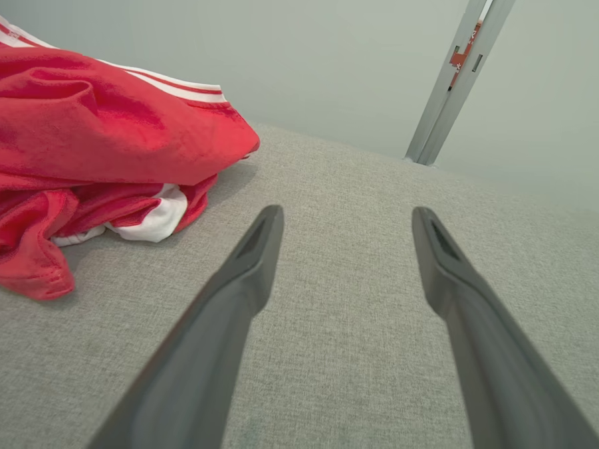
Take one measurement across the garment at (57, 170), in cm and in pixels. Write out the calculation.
True span ≈ 14.1 cm
Endpoints: (18, 291), (94, 59)
Span in the image = √((94 - 18)² + (291 - 59)²) = 244 px
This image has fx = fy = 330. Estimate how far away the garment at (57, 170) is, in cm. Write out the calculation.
Depth = focal length · true span / span in the image = 330 · 14.1 / 244 = 19.1 cm
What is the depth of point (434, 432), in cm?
18.2
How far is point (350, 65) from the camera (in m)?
0.67
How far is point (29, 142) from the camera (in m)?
0.17
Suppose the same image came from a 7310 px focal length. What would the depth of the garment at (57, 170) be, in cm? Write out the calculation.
Depth = focal length · true span / span in the image = 7310 · 14.1 / 244 = 422.4 cm
